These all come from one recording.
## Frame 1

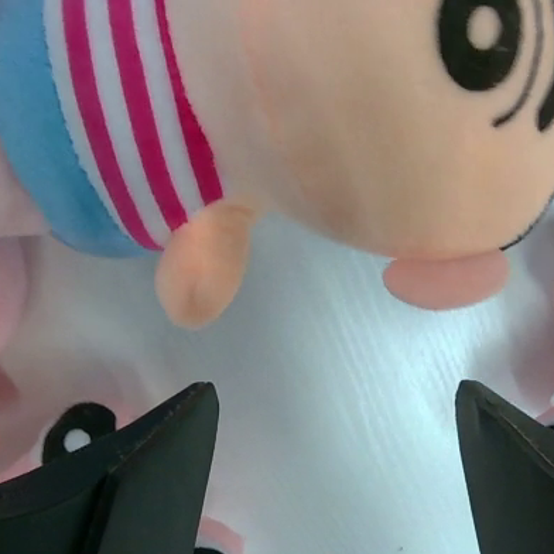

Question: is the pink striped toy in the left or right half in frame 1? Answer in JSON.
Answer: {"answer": "right"}

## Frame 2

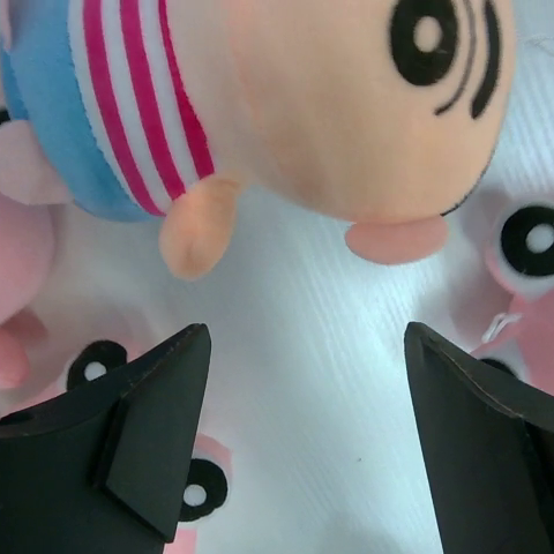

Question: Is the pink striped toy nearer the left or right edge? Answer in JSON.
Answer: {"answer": "right"}

